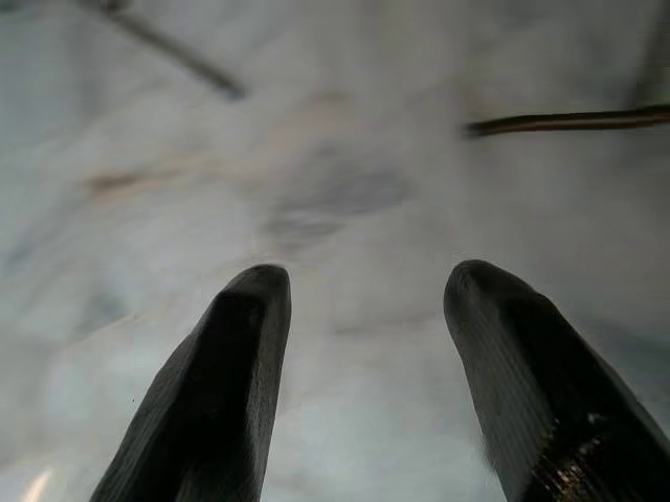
Prompt: What's the camera's distance to pixel (352, 111)? Report lengths in mm.
Response: 806 mm

Prompt: Roughly how far is pixel (242, 103) from pixel (475, 139) in the actual scene? Report lengths in mm.
Response: 452 mm

Prompt: Find the distance between pixel (585, 197) and pixel (352, 111). Report lengths in mm.
Response: 469 mm

Prompt: how far is pixel (264, 73) from pixel (48, 200) in real life
Report lengths in mm.
Response: 519 mm

Prompt: For this image, determine the depth of pixel (585, 197). Report lengths in mm.
Response: 804 mm

